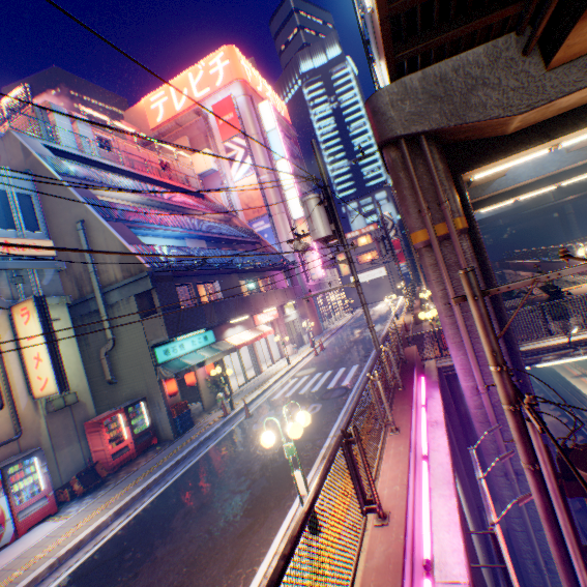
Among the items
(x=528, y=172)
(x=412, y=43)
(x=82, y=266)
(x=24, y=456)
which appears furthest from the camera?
(x=528, y=172)

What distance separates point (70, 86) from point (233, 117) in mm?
46648

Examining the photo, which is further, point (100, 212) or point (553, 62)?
point (100, 212)

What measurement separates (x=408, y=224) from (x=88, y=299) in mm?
14677

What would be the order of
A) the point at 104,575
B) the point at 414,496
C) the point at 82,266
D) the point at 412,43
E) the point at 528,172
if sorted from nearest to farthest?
the point at 414,496 → the point at 104,575 → the point at 412,43 → the point at 82,266 → the point at 528,172

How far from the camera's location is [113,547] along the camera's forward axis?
8.38 m

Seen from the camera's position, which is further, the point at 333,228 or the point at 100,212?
the point at 100,212

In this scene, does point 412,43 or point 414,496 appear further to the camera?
point 412,43

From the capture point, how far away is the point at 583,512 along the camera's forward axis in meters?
13.3

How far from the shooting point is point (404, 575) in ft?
12.2

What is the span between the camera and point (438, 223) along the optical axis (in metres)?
9.44

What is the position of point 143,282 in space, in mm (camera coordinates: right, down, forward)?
(-6542, -525, 14642)

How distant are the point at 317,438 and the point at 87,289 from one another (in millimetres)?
12686

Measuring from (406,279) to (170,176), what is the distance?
41.7 meters

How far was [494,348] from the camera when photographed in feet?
14.6

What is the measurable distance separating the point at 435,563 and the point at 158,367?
511 inches

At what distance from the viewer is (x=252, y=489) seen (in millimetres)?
8963

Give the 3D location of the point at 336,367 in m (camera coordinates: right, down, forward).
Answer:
(2.55, 4.23, 19.35)

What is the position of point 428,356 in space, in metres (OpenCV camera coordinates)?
(5.55, 2.57, 13.58)

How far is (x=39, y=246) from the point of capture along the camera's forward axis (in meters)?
3.28

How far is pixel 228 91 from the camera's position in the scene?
35814 mm

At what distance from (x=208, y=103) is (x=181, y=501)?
128ft

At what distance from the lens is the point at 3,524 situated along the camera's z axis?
9.78 m
